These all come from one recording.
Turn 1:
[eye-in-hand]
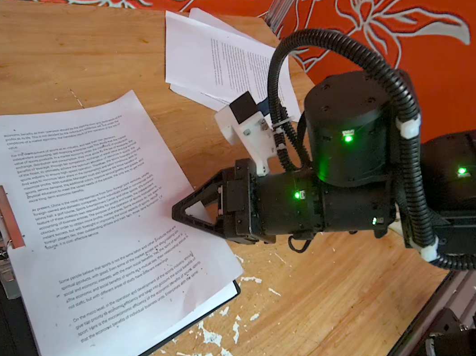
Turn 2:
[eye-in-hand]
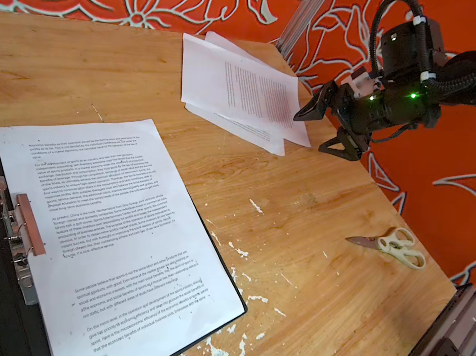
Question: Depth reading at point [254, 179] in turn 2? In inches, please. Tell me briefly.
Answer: About 20.9 inches from the camera.

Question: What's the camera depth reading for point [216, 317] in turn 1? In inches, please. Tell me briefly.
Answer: Roughly 13.4 inches.

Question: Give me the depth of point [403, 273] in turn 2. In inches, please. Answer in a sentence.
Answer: The camera is 23.5 inches from point [403, 273] in turn 2.

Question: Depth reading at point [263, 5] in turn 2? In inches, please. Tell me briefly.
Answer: 31.3 inches from the camera.

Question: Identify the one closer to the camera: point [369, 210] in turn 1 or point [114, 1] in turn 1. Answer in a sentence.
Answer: That's point [369, 210] in turn 1.

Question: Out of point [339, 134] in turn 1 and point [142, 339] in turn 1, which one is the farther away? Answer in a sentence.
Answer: Point [142, 339] in turn 1 lies farther out.

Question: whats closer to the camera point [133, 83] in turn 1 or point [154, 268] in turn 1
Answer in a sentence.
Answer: Point [154, 268] in turn 1 sits closer.

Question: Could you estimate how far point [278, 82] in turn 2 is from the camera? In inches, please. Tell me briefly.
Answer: Approximately 30.4 inches.

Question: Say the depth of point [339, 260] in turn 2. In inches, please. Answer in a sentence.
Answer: It's roughly 20.6 inches from the lens.

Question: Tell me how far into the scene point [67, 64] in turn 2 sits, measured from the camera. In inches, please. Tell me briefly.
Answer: 18.0 inches or so.

